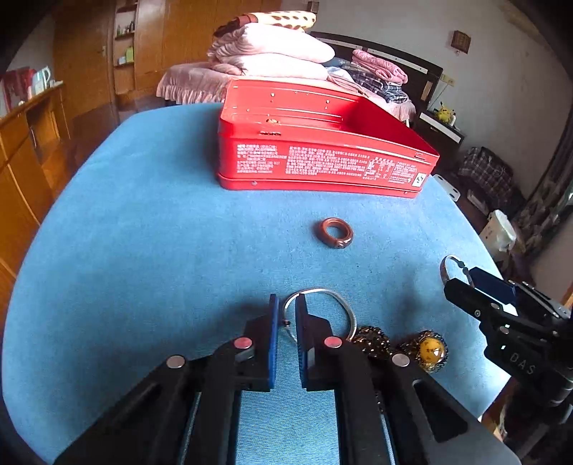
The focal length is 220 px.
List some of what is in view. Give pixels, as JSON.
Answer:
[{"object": "reddish-brown ring", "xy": [334, 233]}, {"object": "dark beaded bracelet", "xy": [372, 340]}]

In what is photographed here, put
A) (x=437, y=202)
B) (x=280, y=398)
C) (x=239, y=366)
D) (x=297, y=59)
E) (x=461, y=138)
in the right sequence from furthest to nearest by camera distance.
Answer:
(x=461, y=138), (x=297, y=59), (x=437, y=202), (x=280, y=398), (x=239, y=366)

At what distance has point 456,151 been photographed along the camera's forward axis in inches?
56.17

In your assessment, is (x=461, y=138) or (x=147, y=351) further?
(x=461, y=138)

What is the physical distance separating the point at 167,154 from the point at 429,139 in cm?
220.6

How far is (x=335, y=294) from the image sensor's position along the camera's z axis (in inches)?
5.70

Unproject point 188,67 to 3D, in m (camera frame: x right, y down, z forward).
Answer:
(-0.767, -1.380, 1.175)

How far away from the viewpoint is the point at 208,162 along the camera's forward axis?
0.224 metres

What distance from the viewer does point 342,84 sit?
1.128m

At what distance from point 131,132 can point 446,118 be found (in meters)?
2.280

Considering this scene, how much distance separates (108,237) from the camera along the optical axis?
0.142 metres

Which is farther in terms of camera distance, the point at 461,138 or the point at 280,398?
the point at 461,138

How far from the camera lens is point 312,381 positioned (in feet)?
0.205

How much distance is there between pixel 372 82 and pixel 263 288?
73.61 inches

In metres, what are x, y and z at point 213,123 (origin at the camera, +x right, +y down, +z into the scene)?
(-0.115, -0.191, 0.297)

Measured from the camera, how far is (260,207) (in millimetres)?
189

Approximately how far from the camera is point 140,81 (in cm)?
185.4

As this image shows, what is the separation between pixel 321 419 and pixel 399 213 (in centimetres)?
21.1
